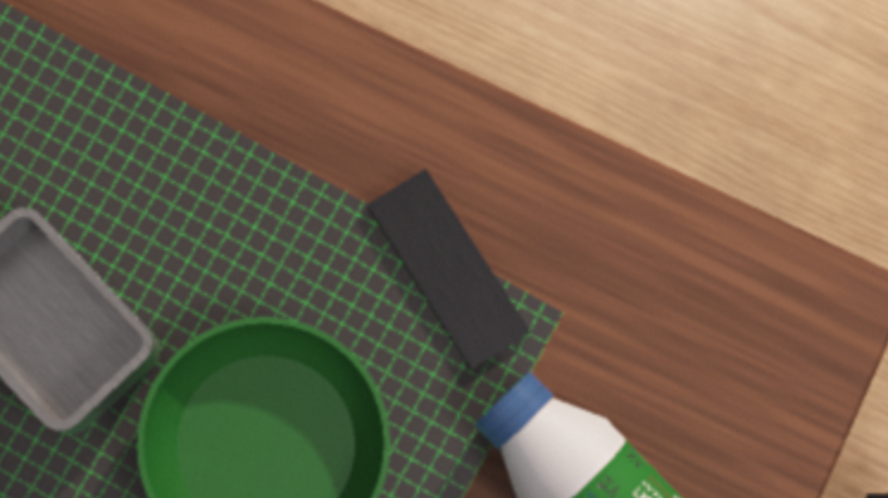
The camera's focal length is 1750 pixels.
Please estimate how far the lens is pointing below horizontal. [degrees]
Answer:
81
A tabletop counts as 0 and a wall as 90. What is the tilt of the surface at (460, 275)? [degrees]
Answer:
0
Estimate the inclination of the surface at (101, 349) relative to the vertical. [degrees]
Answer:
90
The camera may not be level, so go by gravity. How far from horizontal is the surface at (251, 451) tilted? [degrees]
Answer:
0
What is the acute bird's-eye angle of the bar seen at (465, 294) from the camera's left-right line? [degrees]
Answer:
57
